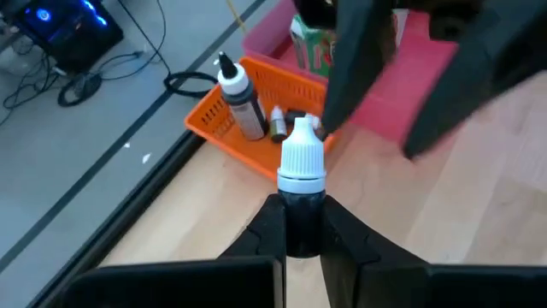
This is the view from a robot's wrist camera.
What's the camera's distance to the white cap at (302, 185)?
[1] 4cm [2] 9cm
2
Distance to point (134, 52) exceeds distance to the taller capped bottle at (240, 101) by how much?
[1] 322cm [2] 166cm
2
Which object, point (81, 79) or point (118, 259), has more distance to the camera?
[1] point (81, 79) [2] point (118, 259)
1
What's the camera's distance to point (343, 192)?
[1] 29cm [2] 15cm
1
